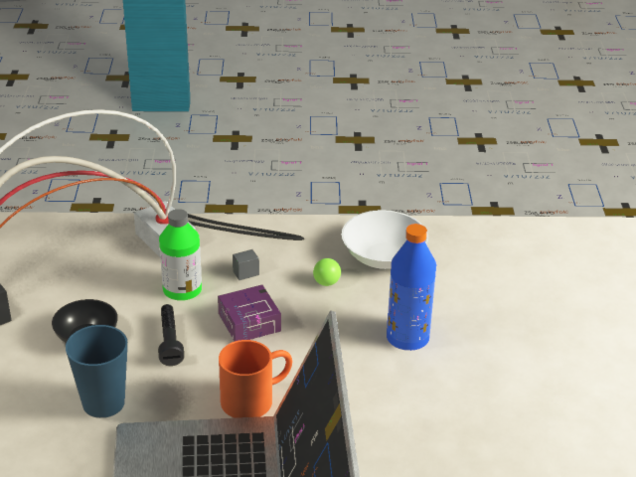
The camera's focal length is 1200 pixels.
(1) Estimate how far from the lens the cup at pixel (103, 378) is.
(A) 11.1 ft (B) 5.4 ft (C) 22.9 ft
Solution: B
(2) In terms of depth, which comes first from the camera: the bowl at pixel (377, 237) or the bottle at pixel (411, 292)?
(A) the bottle (B) the bowl
Solution: A
(3) How far is point (446, 352) from me, looking through this camera?
(A) 6.0 ft (B) 12.6 ft
Solution: A
(4) i need the depth for the bolt at pixel (170, 343)
(A) 9.3 ft (B) 14.8 ft (C) 5.8 ft
Solution: C
(5) Depth estimate for point (266, 293), please.
(A) 14.2 ft (B) 6.1 ft (C) 9.3 ft (D) 21.7 ft
Solution: B
(6) In this picture, how far from the camera is point (54, 302)?
(A) 6.2 ft (B) 12.9 ft
Solution: A
